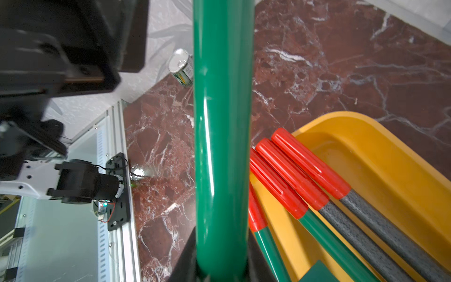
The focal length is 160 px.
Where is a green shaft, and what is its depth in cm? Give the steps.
Location: (345, 257)
Endpoints: (332, 257), (344, 244)
Span in the image = sqrt((344 - 332)**2 + (257 - 244)**2) = 18 px
True span ~ 2.0 cm
Distance from the camera = focal length * true span / span in the image = 160 * 2.0 / 18 = 17.8 cm
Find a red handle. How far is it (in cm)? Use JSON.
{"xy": [323, 174], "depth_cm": 20.3}
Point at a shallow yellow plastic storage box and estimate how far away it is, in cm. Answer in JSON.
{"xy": [393, 178], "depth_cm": 22.3}
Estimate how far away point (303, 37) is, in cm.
37.7
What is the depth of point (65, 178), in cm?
32.7
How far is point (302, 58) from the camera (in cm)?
36.2
